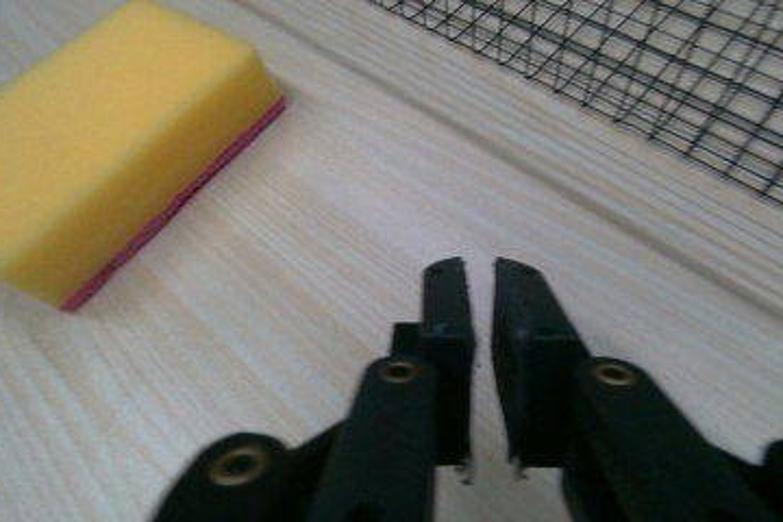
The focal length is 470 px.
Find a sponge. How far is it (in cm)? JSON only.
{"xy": [112, 140], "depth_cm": 14.9}
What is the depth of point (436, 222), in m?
0.16
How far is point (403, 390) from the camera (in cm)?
6.4
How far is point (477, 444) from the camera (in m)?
0.12
